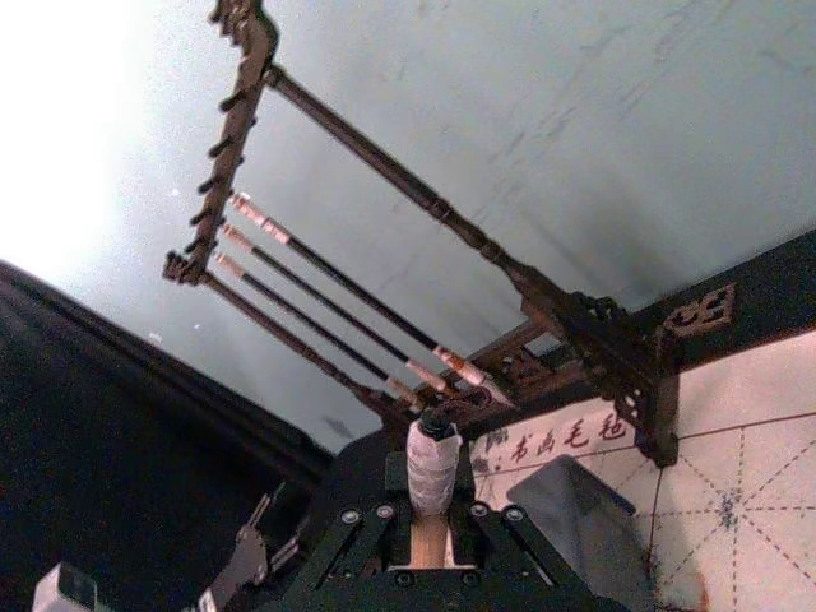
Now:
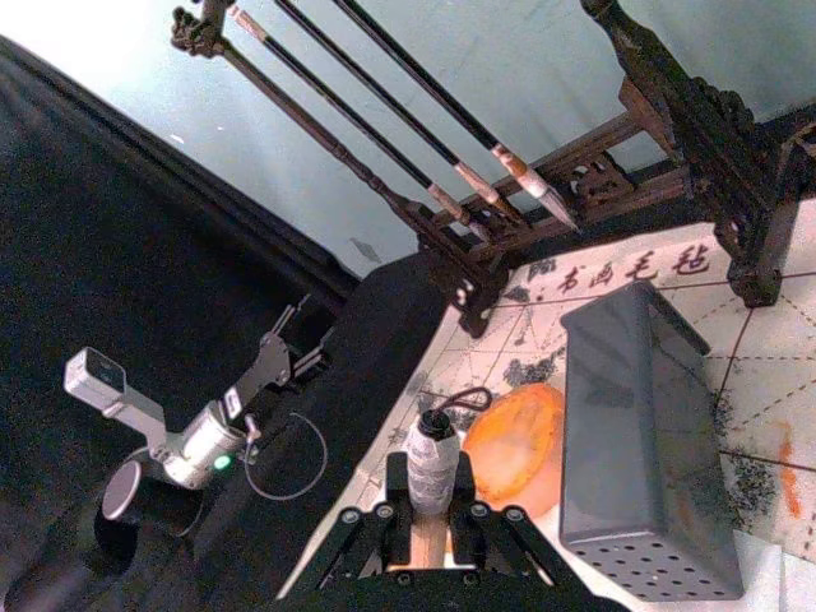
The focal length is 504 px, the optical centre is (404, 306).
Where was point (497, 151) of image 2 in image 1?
[438, 351]
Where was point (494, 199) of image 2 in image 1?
[442, 387]
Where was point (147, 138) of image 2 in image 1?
[126, 338]
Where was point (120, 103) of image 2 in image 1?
[103, 309]
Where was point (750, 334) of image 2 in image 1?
[663, 492]
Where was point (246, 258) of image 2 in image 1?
[220, 444]
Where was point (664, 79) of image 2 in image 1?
[551, 298]
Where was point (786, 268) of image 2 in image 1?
[679, 431]
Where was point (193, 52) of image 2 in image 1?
[180, 281]
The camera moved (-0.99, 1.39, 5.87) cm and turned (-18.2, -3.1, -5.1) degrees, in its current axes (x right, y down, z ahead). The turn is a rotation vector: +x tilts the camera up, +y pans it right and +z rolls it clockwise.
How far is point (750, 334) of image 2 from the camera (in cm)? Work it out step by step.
In image 1: (663, 492)
Lens distortion: small
With the camera's turn undone = (663, 492) rotated by (18.2, 3.1, 5.1) degrees = (669, 349)
Disparity in x = 669 - 750 = -81 px
Pixels from centre = 669 - 404 = 265 px
Depth = (focal length * move right - pixels from centre * move ahead) / disparity = (504 * (-0.99) - 265 * 5.87) / (-81) = (-498.96 - 1555.55) / (-81) = -2054.51 / (-81) = 25.4 cm
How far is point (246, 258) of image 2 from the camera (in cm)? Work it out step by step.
In image 1: (220, 444)
Lens distortion: small
With the camera's turn undone = (220, 444) rotated by (18.2, 3.1, 5.1) degrees = (251, 265)
Disparity in y = 265 - 258 = 7 px, too small to triangulate
Estimated depth ~ 102.1 cm
